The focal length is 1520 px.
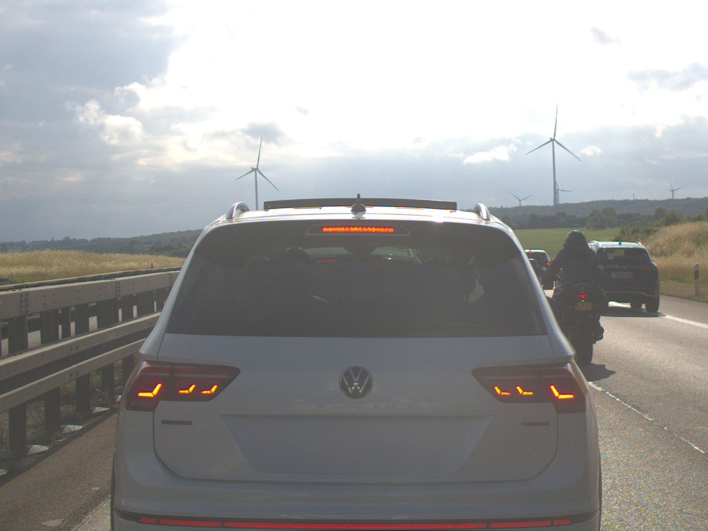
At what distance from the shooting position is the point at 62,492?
369 inches

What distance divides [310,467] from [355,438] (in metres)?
0.18

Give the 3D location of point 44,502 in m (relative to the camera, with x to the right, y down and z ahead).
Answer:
(-1.81, 1.37, 8.91)

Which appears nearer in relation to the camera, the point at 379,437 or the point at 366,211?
the point at 379,437

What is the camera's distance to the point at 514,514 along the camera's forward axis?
498 centimetres

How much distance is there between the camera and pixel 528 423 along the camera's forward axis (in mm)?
5033

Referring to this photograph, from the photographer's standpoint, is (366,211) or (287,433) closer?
(287,433)

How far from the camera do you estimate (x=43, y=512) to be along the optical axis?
859 cm

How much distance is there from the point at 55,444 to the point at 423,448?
7.74 meters

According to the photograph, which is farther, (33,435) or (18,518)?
(33,435)

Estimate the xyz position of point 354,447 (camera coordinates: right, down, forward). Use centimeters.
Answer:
(0, 61, 509)

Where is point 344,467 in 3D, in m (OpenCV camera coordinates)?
(-0.03, 0.66, 5.03)

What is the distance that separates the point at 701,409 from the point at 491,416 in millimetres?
9282

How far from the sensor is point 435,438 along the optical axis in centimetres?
508

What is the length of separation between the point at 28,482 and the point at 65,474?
0.81 feet

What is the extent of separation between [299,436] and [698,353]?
658 inches

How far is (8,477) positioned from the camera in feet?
33.4

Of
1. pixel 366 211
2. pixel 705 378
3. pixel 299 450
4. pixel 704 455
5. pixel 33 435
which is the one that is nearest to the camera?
pixel 299 450

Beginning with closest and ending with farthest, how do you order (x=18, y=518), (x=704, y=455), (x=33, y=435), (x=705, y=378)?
1. (x=18, y=518)
2. (x=704, y=455)
3. (x=33, y=435)
4. (x=705, y=378)

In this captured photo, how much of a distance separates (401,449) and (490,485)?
318 millimetres

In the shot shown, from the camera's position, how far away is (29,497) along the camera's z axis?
30.6 ft

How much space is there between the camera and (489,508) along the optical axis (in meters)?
4.95

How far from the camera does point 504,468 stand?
502 centimetres
